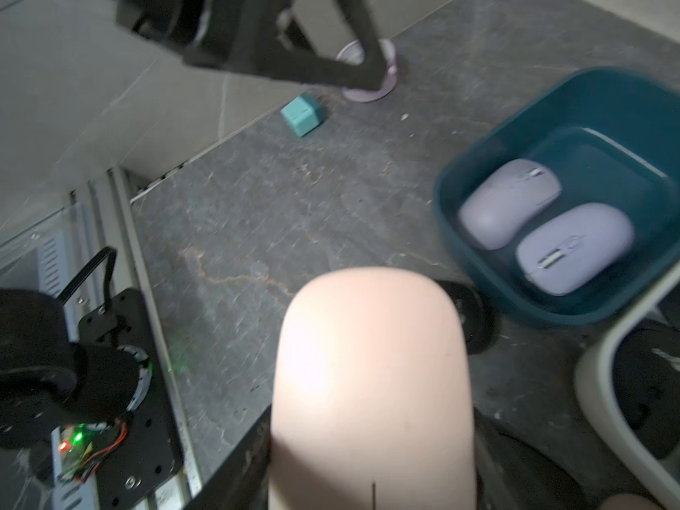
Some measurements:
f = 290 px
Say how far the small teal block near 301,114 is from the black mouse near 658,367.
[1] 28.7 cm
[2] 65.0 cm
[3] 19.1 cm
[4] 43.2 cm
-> 4
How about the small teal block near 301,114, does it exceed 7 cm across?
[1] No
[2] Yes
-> 1
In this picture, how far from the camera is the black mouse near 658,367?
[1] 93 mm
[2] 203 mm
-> 2
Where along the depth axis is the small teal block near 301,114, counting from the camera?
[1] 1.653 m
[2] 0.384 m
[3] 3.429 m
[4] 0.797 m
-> 2
